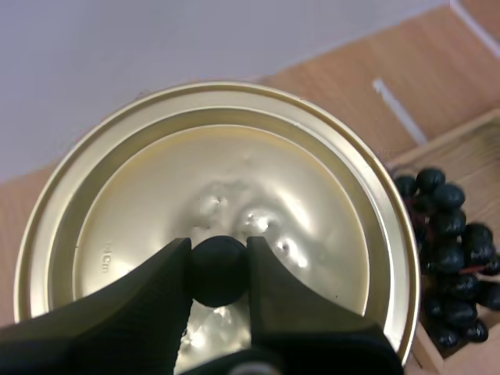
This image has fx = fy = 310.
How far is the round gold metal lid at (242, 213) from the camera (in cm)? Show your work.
Actual size ≈ 17.4 cm
Edges: (42, 192), (411, 232)
Size in pixels = sqrt((411 - 42)^2 + (232 - 192)^2) = 371 px
Depth = focal length * actual size / size in pixels = 310 * 17.4 / 371 = 14.5 cm
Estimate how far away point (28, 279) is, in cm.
13.6
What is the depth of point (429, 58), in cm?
35.5
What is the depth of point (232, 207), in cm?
15.0
